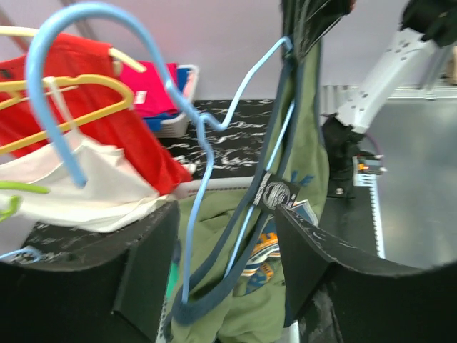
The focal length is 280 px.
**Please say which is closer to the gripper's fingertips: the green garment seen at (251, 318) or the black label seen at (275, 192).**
The black label.

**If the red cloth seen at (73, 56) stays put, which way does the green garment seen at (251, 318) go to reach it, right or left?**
Left.

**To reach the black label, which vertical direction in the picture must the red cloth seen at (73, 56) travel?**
Down.

